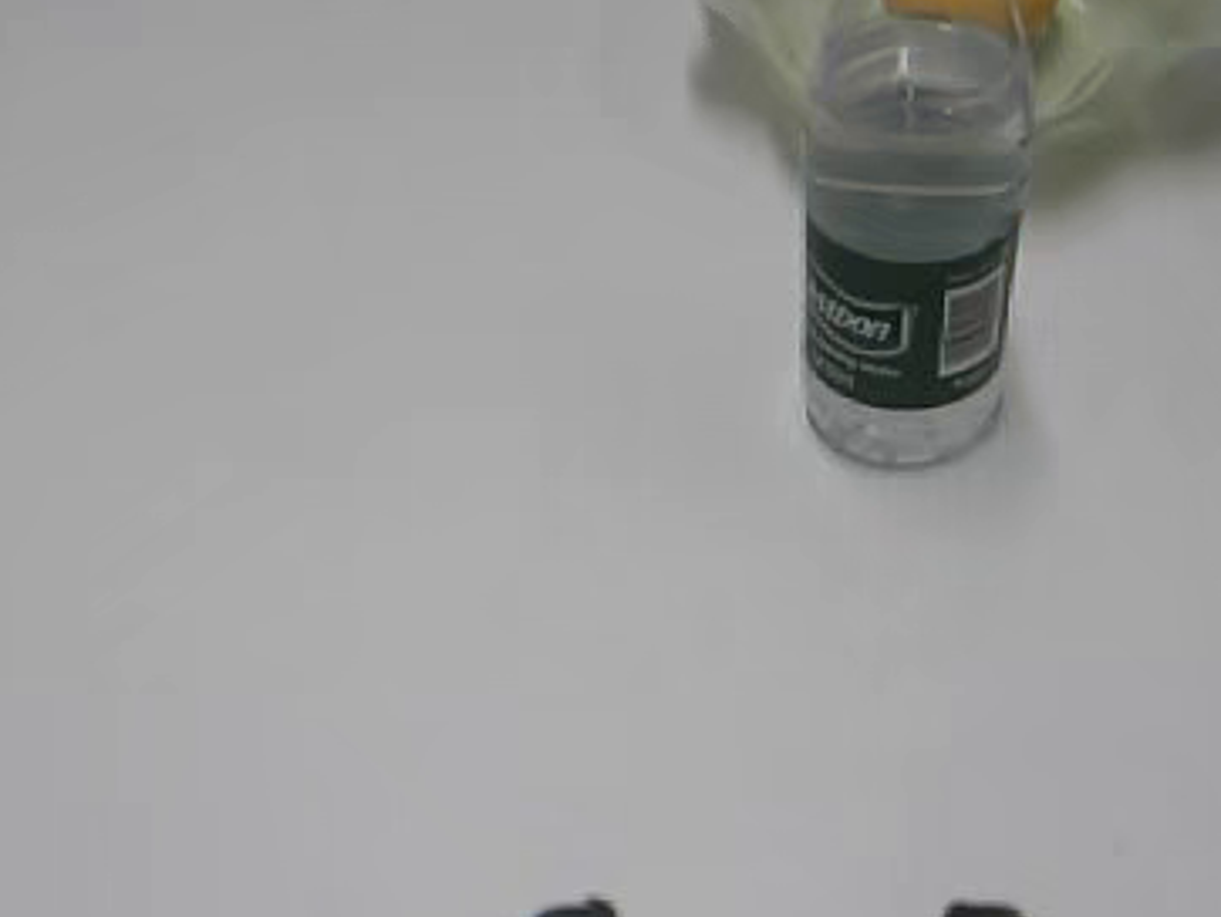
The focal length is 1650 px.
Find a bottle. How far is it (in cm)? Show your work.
Location: (919, 85)
Edges: (807, 148), (1027, 148)
Apparent span = 1027 − 807 = 220 px
Real span ≈ 5.4 cm
Depth = focal length × real span / apparent span = 1650 × 5.4 / 220 = 40.5 cm
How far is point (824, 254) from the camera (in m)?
0.435
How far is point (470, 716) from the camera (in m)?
0.425
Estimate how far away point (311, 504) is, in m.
0.474
